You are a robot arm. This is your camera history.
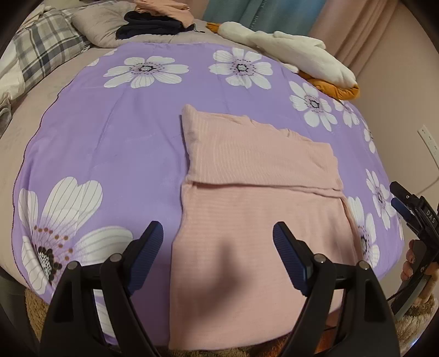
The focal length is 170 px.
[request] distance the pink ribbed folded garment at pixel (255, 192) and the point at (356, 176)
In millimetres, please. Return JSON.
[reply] {"result_mm": 419}
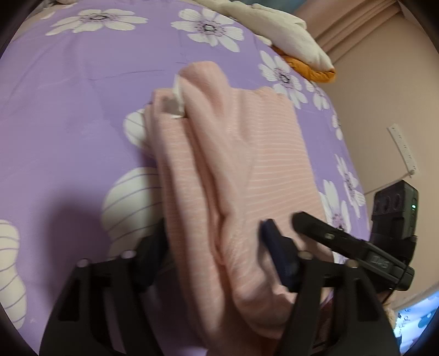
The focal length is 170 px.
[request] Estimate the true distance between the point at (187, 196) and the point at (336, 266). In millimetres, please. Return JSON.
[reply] {"result_mm": 92}
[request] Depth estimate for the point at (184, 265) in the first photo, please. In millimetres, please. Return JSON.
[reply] {"result_mm": 160}
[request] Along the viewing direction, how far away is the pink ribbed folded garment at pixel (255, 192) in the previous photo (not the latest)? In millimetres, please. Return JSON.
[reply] {"result_mm": 245}
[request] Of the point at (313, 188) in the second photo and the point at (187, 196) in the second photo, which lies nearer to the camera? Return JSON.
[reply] {"result": "point at (187, 196) in the second photo"}
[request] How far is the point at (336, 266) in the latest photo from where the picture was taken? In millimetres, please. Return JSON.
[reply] {"result_mm": 63}
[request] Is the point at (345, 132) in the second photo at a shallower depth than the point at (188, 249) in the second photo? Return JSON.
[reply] {"result": false}
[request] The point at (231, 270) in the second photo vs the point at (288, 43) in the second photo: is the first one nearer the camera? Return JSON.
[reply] {"result": true}
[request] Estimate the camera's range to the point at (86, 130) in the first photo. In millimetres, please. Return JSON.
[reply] {"result_mm": 211}
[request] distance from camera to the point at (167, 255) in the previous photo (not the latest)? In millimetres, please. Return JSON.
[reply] {"result_mm": 164}
